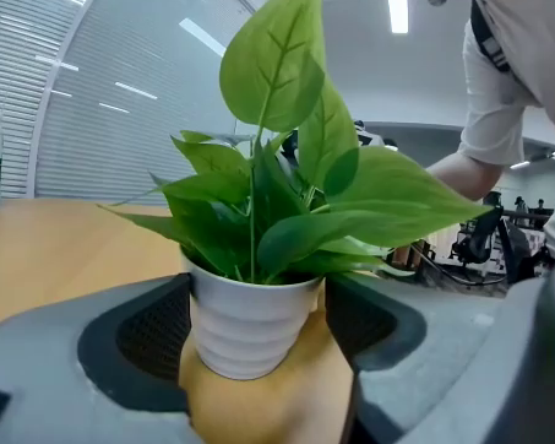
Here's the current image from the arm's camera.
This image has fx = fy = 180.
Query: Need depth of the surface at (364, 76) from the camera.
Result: Its depth is about 2.33 metres.
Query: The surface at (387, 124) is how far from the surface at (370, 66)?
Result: approx 0.97 metres
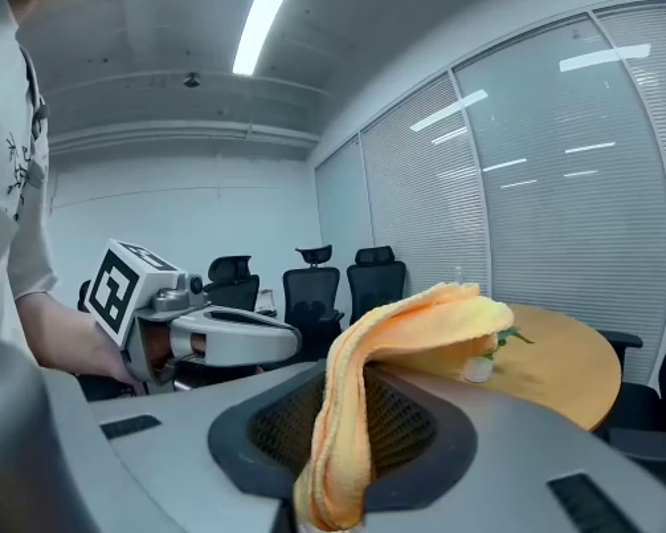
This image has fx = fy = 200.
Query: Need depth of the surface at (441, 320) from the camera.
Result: Its depth is about 0.10 metres.
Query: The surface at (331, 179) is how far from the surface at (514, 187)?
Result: approx 2.03 metres
